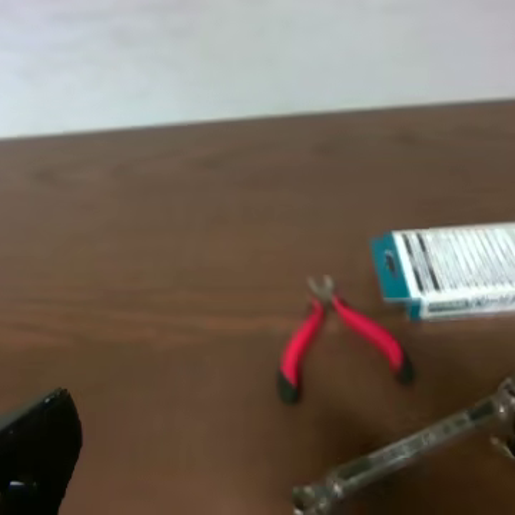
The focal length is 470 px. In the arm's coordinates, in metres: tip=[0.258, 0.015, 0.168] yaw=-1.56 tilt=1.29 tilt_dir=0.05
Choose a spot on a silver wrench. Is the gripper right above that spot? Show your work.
Silver wrench: at (325, 492)
Going straight down, the gripper lands: below the image
Offset right in the image ≈ -0.001 m
Offset up in the image ≈ 0.056 m
Image right, in the arm's axes = (cos(yaw), sin(yaw)) = (cos(-1.56), sin(-1.56)) = (0.011, -1.000)
Image up, in the arm's axes = (-sin(yaw), cos(yaw)) = (1.000, 0.011)
Move = offset right × image right + offset up × image up = -0.001 × (0.011, -1.000) + 0.056 × (1.000, 0.011) = (0.056, 0.002) m
Target = tip + move = (0.258, 0.015) + (0.056, 0.002) = (0.314, 0.017) m
Distance to move = √(0.056² + 0.002²) = 0.056 m
Lined up (within 0.02 m)? 0.056 ≥ 0.02, so no
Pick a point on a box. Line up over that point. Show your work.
Box: at (494, 269)
Going straight down, the gripper lands: below the image
Offset right in the image ≈ 0.128 m
Offset up in the image ≈ 0.196 m
Image right, in the arm's axes = (cos(yaw), sin(yaw)) = (cos(-1.56), sin(-1.56)) = (0.011, -1.000)
Image up, in the arm's axes = (-sin(yaw), cos(yaw)) = (1.000, 0.011)
Move = offset right × image right + offset up × image up = 0.128 × (0.011, -1.000) + 0.196 × (1.000, 0.011) = (0.197, -0.126) m
Target = tip + move = (0.258, 0.015) + (0.197, -0.126) = (0.455, -0.111) m
Distance to move = √(0.197² + (-0.126)²) = 0.234 m
Lined up before moving (within 0.02 m)? 0.234 ≥ 0.02, so no
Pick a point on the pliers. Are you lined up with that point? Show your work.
Pliers: at (325, 301)
Going straight down, the gripper lands: below the image
Offset right in the image ≈ 0.006 m
Offset up in the image ≈ 0.195 m
Image right, in the arm's axes = (cos(yaw), sin(yaw)) = (cos(-1.56), sin(-1.56)) = (0.011, -1.000)
Image up, in the arm's axes = (-sin(yaw), cos(yaw)) = (1.000, 0.011)
Move = offset right × image right + offset up × image up = 0.006 × (0.011, -1.000) + 0.195 × (1.000, 0.011) = (0.195, -0.004) m
Target = tip + move = (0.258, 0.015) + (0.195, -0.004) = (0.453, 0.011) m
Distance to move = √(0.195² + (-0.004)²) = 0.195 m
Lined up (within 0.02 m)? 0.195 ≥ 0.02, so no
